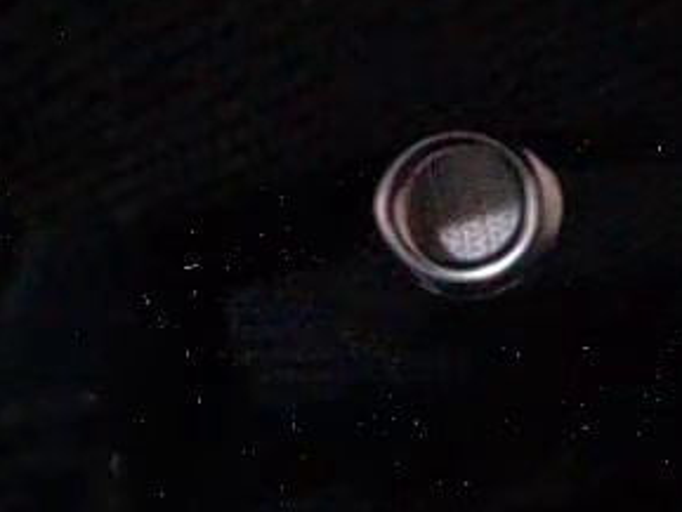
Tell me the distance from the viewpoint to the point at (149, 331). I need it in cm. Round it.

7 cm.

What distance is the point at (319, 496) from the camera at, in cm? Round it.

9 cm.

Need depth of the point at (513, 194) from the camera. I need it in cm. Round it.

7 cm.

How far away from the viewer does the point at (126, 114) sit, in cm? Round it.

6 cm.

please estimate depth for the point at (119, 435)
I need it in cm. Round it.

6 cm.

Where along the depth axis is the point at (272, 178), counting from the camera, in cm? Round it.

7 cm.

